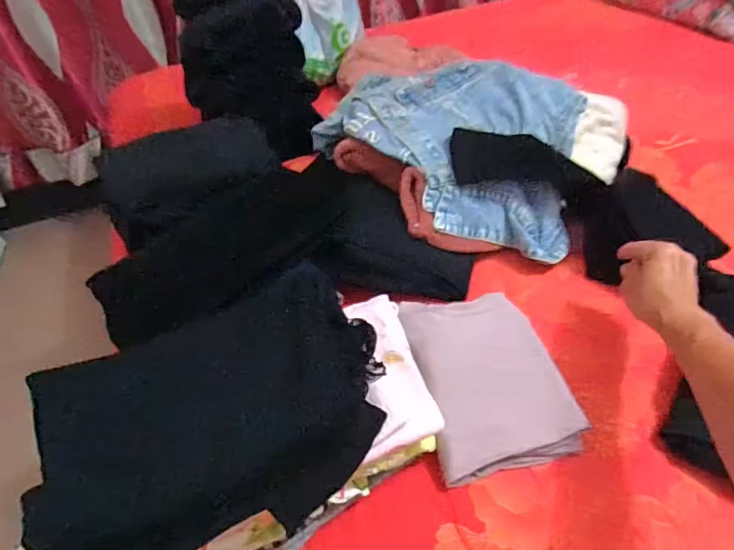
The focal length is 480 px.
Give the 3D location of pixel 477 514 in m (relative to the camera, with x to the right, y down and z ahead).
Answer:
(0.101, 0.215, 0.422)

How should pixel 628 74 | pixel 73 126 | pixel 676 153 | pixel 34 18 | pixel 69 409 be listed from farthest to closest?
1. pixel 73 126
2. pixel 34 18
3. pixel 628 74
4. pixel 676 153
5. pixel 69 409

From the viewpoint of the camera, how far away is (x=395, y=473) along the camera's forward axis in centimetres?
46.0

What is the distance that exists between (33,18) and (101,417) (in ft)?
4.567

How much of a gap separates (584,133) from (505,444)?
0.479m

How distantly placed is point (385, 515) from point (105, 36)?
1.509m

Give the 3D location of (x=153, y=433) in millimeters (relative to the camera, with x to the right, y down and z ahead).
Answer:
(-159, 120, 387)

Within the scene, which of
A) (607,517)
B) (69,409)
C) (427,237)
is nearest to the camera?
(69,409)

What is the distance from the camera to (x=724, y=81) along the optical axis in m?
0.945

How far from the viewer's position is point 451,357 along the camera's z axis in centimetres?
51.1

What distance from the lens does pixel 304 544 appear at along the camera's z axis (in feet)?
1.397

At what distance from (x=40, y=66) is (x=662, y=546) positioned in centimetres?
166.6

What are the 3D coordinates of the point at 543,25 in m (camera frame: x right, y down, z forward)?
(0.490, -0.693, 1.278)

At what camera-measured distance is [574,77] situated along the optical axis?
1.097 m

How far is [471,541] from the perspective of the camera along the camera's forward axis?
0.407 meters

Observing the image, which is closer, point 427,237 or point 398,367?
point 398,367

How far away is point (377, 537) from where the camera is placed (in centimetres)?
42.2

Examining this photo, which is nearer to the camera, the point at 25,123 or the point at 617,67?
the point at 617,67

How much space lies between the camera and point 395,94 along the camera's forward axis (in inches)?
29.00

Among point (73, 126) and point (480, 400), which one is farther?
point (73, 126)

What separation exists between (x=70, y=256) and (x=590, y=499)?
179.5 cm

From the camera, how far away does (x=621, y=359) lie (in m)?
0.511

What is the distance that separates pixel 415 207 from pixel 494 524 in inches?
15.04
